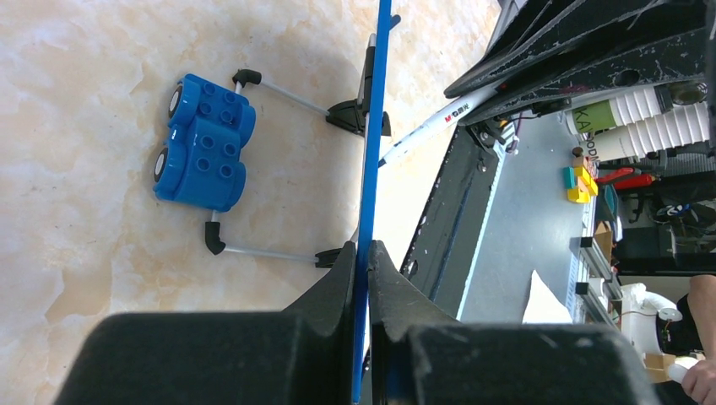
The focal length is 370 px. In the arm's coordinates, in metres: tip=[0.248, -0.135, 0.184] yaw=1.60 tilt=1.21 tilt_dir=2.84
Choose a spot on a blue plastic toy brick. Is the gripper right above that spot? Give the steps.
Blue plastic toy brick: at (200, 170)
Where the gripper would land: (215, 264)
Gap right in the picture: about -0.030 m
Gap up in the picture: about 0.058 m
Picture right, in the arm's axes = (cos(yaw), sin(yaw)) = (cos(1.60), sin(1.60)) = (-0.029, 1.000)
Picture up, in the arm's axes = (-sin(yaw), cos(yaw)) = (-1.000, -0.029)
Move = gap right * picture right + gap up * picture up = -0.030 * (-0.029, 1.000) + 0.058 * (-1.000, -0.029) = (-0.057, -0.032) m
New position = tip + move = (0.248, -0.135) + (-0.057, -0.032) = (0.191, -0.167) m
Distance to move = sqrt((-0.057)^2 + (-0.032)^2) = 0.065 m
Lined up (within 0.02 m)? 0.065 >= 0.02, so no
